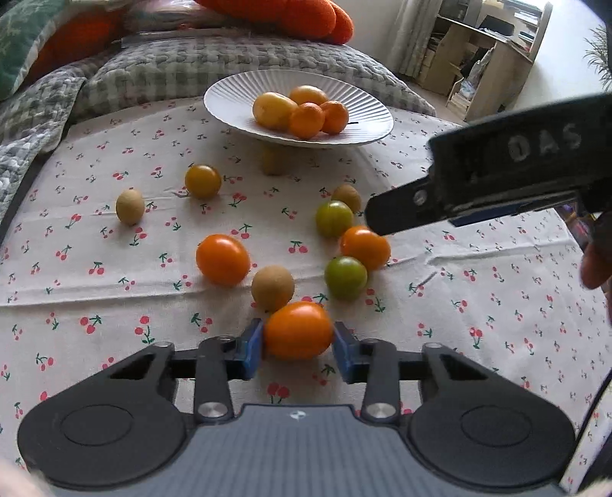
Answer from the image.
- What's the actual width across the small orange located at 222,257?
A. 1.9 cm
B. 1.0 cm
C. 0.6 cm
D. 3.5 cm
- D
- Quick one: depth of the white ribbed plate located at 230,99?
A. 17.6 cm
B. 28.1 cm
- B
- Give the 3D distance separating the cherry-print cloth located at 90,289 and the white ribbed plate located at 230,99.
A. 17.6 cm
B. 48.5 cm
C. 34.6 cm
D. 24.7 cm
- D
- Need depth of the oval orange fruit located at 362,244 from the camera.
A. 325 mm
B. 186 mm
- B
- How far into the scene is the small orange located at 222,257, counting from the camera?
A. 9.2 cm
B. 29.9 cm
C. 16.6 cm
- C
